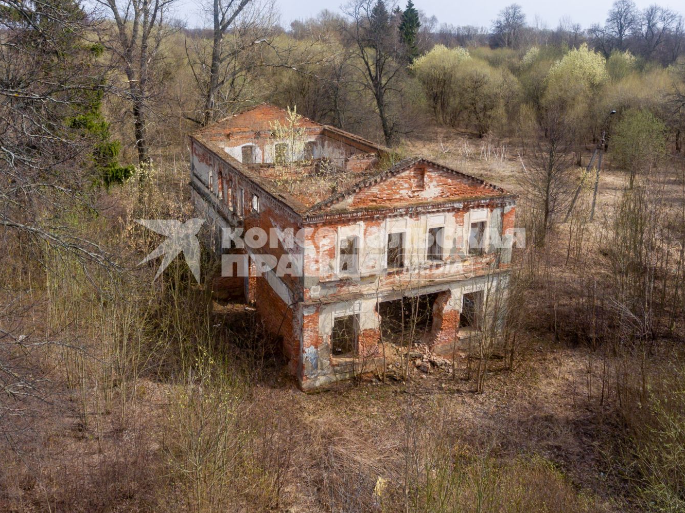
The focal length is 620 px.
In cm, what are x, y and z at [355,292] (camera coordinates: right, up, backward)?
(30, -84, -1445)

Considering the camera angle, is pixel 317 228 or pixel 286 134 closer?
pixel 317 228

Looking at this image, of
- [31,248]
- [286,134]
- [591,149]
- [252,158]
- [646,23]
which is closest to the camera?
[31,248]

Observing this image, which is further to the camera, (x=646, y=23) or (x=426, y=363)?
(x=646, y=23)

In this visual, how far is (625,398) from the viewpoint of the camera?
43.1ft

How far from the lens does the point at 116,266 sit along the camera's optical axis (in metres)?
8.41

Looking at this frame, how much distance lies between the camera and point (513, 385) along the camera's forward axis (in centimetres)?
1531

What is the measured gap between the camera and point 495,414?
1398cm

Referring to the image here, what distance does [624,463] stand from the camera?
12.0m

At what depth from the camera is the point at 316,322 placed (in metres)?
14.2

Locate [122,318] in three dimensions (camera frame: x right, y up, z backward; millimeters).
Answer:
(-4416, -1242, -12233)

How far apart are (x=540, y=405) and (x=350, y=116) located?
93.9 feet

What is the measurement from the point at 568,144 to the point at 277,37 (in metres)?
24.8

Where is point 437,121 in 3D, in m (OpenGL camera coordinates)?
(8.02, 11.46, -52.30)

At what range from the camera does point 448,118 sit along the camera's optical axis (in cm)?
5203

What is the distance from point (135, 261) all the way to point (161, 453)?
603cm

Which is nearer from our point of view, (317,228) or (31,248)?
(31,248)

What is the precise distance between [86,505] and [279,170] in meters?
10.6

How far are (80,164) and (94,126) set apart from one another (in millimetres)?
8727

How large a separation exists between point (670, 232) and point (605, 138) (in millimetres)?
23318

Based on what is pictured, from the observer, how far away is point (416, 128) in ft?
151

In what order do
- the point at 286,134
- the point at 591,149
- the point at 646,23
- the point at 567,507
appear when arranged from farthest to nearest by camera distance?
1. the point at 646,23
2. the point at 591,149
3. the point at 286,134
4. the point at 567,507

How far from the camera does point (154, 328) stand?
49.3ft
